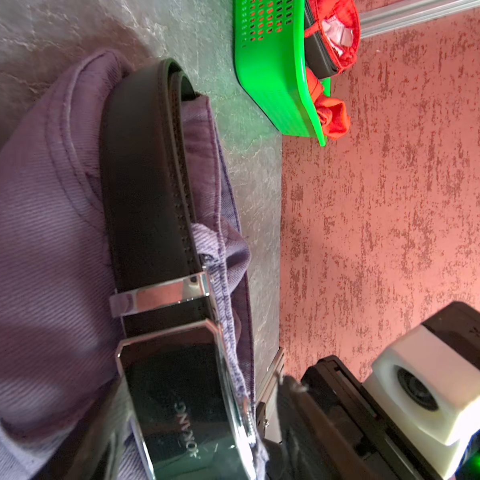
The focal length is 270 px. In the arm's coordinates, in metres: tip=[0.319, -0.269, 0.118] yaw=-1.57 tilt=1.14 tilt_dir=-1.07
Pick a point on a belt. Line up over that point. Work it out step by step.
Belt: at (193, 422)
Going straight down, the gripper lands at: (195, 387)
Offset right in the picture ≈ -0.002 m
Offset up in the picture ≈ -0.010 m
Picture right, in the arm's axes = (cos(yaw), sin(yaw)) = (cos(-1.57), sin(-1.57)) = (0.001, -1.000)
Picture up, in the arm's axes = (-sin(yaw), cos(yaw)) = (1.000, 0.001)
Move = offset right × picture right + offset up × picture up = -0.002 × (0.001, -1.000) + (-0.010) × (1.000, 0.001) = (-0.010, 0.002) m
New position = tip + move = (0.319, -0.269) + (-0.010, 0.002) = (0.309, -0.267) m
Length of the move = √((-0.010)² + 0.002²) = 0.010 m
Already lined up (within 0.02 m)? 0.010 < 0.02, so yes
